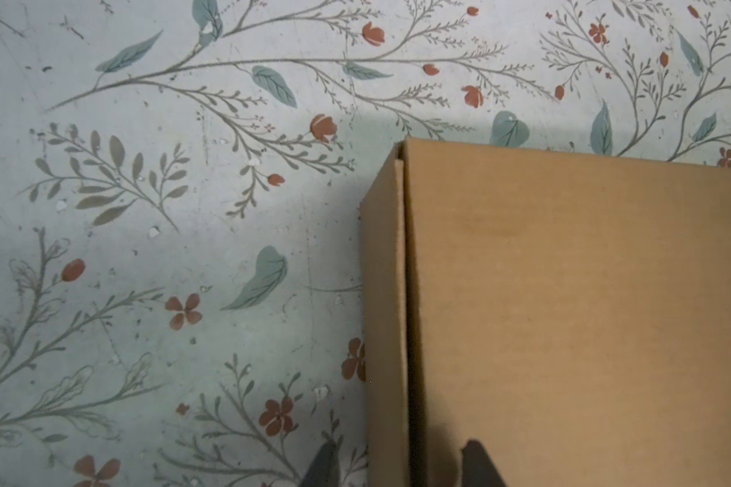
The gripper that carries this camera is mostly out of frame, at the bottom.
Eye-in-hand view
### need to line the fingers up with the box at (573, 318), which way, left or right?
Right

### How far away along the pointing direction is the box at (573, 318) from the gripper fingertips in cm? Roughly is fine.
4 centimetres

